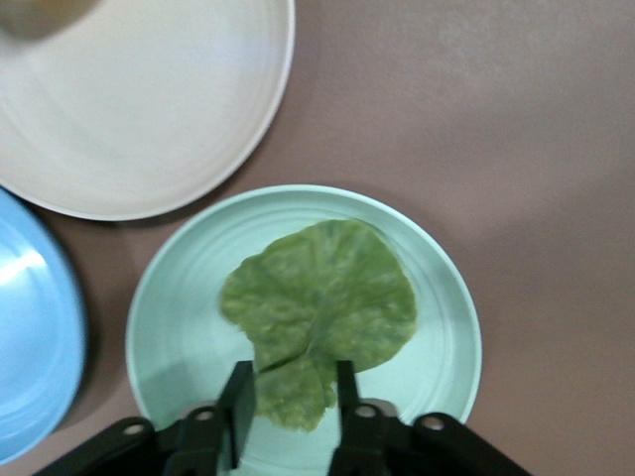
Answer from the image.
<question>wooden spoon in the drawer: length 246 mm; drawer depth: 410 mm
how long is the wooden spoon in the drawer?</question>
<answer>the wooden spoon is 246 mm long.</answer>
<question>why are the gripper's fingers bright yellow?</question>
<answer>they're not yellow, they're black</answer>
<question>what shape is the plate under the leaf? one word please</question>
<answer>round</answer>
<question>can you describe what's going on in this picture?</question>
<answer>a black gripper is reaching in from the bottom toward a green leaf, which looks like lettuce, on a pale mint plate. parts of a white plate and a blue plate show on the left, all on a brownish surface.</answer>
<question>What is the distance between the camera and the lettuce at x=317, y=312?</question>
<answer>The distance between the lens and the lettuce at x=317, y=312 is 21.4 cm.</answer>
